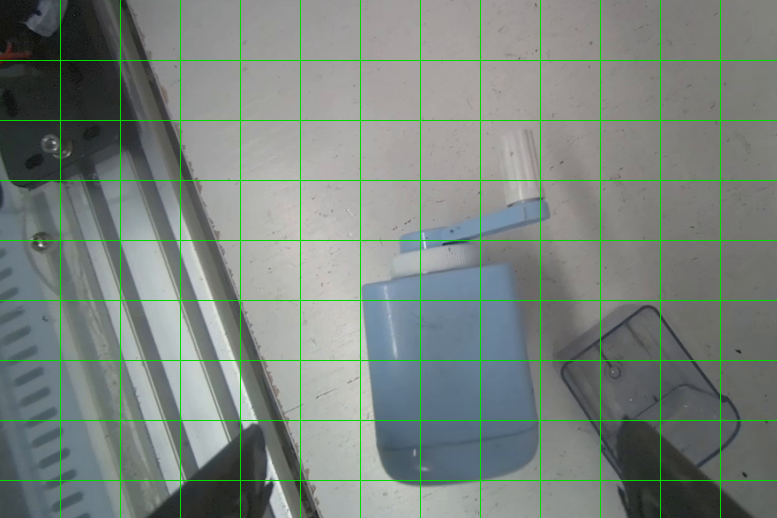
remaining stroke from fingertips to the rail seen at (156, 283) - 107 mm
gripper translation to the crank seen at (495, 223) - right: 26 mm, up: 27 mm, forward: 57 mm
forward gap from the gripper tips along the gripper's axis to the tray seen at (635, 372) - 78 mm
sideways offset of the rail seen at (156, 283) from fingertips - left: 142 mm
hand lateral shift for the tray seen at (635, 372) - right: 110 mm
